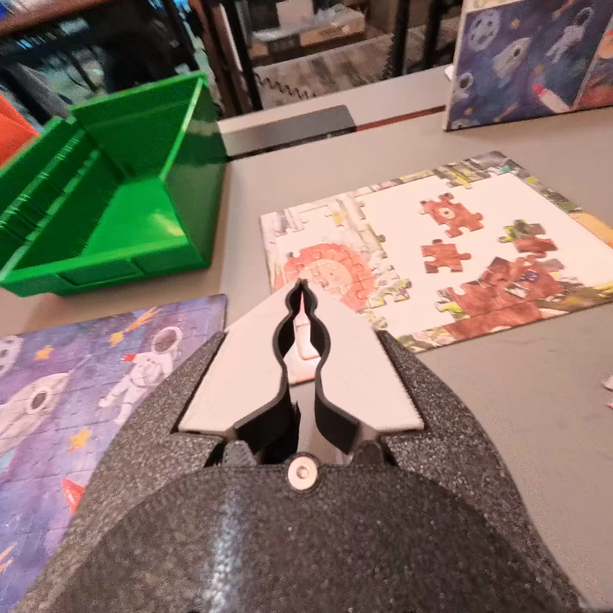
Say which is nearer to the lens: the spot at 369,31 or the matte grey tabletop at 497,414. Answer: The matte grey tabletop at 497,414 is in front.
I want to know how far the spot at 346,347 is from the camera. In centimeters, please. Answer: Close to 8.8 centimeters.
What's the straight distance from the matte grey tabletop at 497,414 over to the spot at 311,158 in centimeters? Answer: 37.7 centimeters or so.
camera distance: the spot at 311,158 less than the spot at 75,98? Answer: Yep
Compute the depth of the spot at 117,336 in camera coordinates. In centimeters, please. Answer: Estimated at 24.8 centimeters.
Check whether the distance from the camera to the spot at 133,124 exceeds 70 centimeters. Answer: Nope
From this vantage point, how far off is the spot at 17,325 in centimeters? Answer: I'd estimate 28.7 centimeters.
Next, the distance between the spot at 75,98 and the spot at 133,124. In centimeters, please. Answer: About 341.6 centimeters apart.
